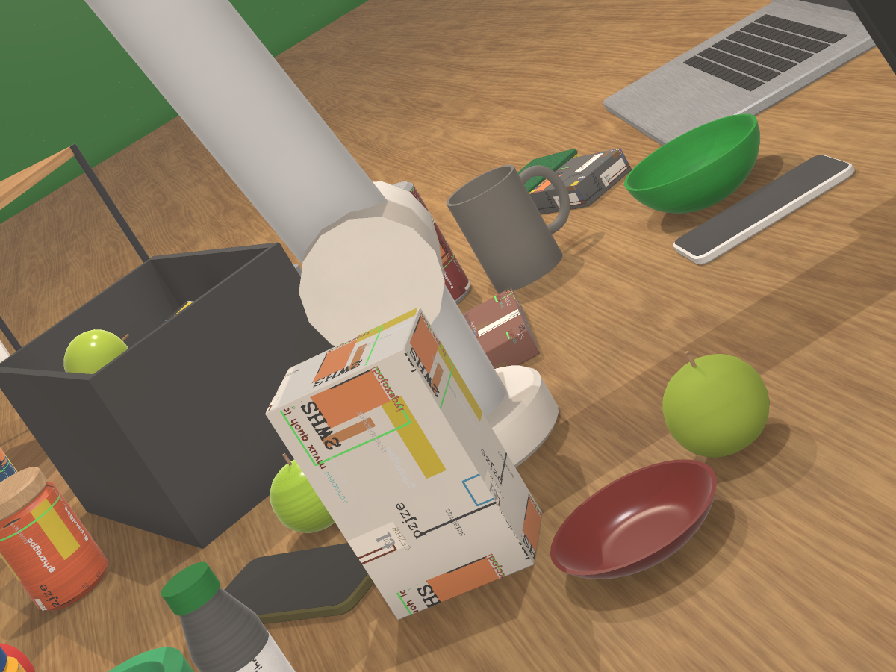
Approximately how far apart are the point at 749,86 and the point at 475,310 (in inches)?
16.83

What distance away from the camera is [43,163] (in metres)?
1.729

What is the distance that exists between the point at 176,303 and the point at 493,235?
352 mm

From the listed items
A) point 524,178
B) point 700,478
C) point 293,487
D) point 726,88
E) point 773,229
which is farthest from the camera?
point 726,88

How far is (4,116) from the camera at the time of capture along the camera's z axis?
4278 mm

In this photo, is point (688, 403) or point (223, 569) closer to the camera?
point (688, 403)

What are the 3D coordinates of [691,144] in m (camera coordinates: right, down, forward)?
(0.225, -0.177, 1.456)

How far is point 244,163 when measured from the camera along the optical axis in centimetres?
106.0

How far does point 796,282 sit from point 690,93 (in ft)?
1.994

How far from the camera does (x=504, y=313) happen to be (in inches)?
52.88

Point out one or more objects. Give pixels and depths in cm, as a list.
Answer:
- phone (762,208): 128.9 cm
- bowl (693,157): 145.6 cm

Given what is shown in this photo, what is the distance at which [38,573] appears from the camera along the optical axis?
1.325 meters

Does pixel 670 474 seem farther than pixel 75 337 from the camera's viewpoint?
No

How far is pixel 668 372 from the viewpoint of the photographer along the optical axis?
112.0 centimetres

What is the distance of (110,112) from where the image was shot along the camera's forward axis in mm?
4346

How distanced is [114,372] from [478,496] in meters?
0.418

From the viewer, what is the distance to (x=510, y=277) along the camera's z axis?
4.791 feet

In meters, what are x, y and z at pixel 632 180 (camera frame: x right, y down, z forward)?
(0.167, -0.141, 1.430)
